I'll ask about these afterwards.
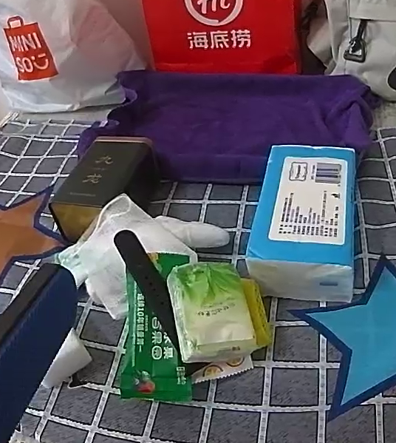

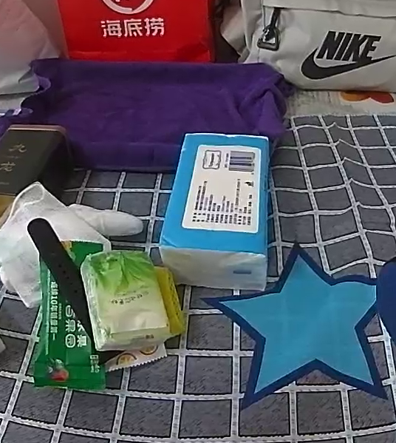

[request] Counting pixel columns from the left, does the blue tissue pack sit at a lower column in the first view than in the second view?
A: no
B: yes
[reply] A
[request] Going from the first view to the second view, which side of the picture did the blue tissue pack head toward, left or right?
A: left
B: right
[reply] A
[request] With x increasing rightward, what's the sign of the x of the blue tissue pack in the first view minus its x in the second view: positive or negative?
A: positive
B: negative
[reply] A
